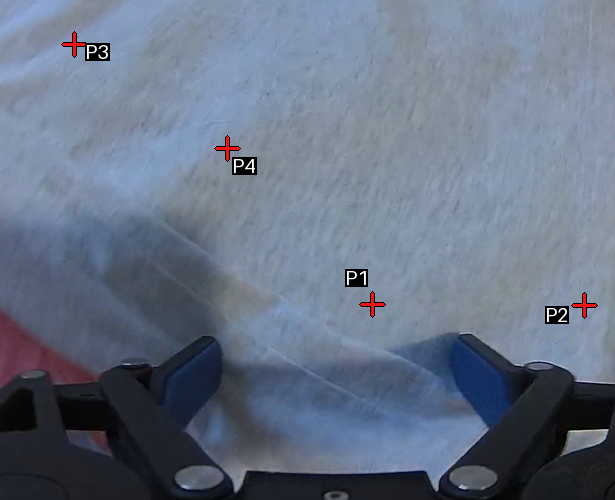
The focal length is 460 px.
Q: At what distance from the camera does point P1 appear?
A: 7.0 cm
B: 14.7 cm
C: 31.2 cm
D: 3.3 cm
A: B
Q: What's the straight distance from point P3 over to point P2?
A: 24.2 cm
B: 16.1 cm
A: A
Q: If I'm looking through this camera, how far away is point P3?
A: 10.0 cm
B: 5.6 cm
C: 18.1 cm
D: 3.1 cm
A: C
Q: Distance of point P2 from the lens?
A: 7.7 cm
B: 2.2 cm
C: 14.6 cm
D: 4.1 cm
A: C
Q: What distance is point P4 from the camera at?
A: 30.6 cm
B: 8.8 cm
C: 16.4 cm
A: C
